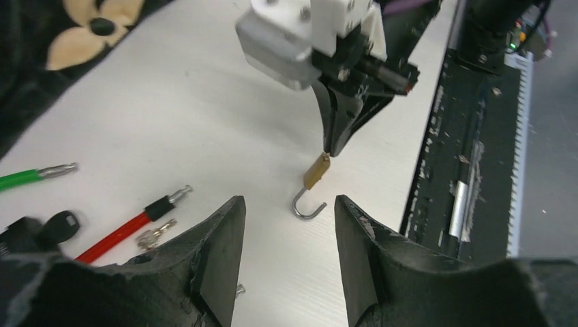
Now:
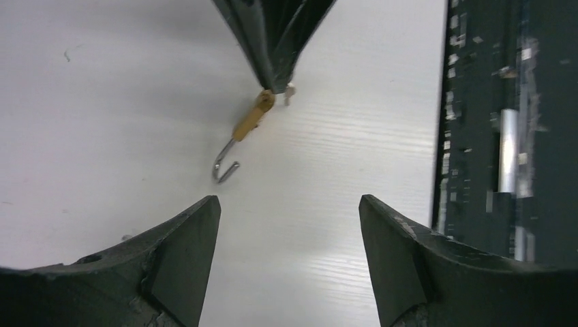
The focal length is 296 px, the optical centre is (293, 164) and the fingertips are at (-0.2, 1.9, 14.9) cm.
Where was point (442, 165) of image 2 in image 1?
[411, 204]
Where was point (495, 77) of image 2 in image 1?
[456, 159]
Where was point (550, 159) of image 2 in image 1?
[485, 221]
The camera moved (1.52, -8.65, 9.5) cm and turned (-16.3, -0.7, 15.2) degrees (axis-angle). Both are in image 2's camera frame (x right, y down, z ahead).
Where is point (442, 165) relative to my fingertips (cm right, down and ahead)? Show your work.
Same point in image 1: (411, 204)
Lens distortion: small
Without the rotation = (411, 204) rotated by (16.3, 0.7, -15.2) degrees = (412, 86)
Parallax in y = 86 - 165 = -79 px
Pixels from centre = 86 - 164 = -78 px
Depth = (focal length × move down - pixels from centre × move ahead) / parallax = (296 × (-8.65) - (-78) × 9.5) / (-79) = (-2560.4 - (-741)) / (-79) = -1819.4 / (-79) = 23.0 cm
Right of the camera = (x - centre x) × depth / focal length = (442 - 293) × 23.0 / 296 = 11.6 cm
Down from the camera = (y - centre y) × depth / focal length = (165 - 164) × 23.0 / 296 = 0.1 cm
From the fingertips = (right, down, depth) - fingertips = (11.6, 0.1, 23.0) - (-0.2, 1.9, 14.9) = (11.8, -1.8, 8.1) cm
Would closing now pinch that exact spot? no
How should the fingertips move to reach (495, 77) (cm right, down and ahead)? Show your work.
Same point in image 1: (456, 159)
Lens distortion: small
Without the rotation = (456, 159) rotated by (16.3, 0.7, -15.2) degrees = (453, 25)
Parallax in y = 25 - 77 = -52 px
Pixels from centre = 25 - 164 = -139 px
Depth = (focal length × move down - pixels from centre × move ahead) / parallax = (296 × (-8.65) - (-139) × 9.5) / (-52) = (-2560.4 - (-1320.5)) / (-52) = -1239.9 / (-52) = 23.8 cm
Right of the camera ≈ 16.5 cm
Down from the camera ≈ -7.1 cm
From the fingertips = (right, down, depth) - fingertips = (16.5, -7.1, 23.8) - (-0.2, 1.9, 14.9) = (16.7, -9.0, 8.9) cm
Would closing now pinch that exact spot? no
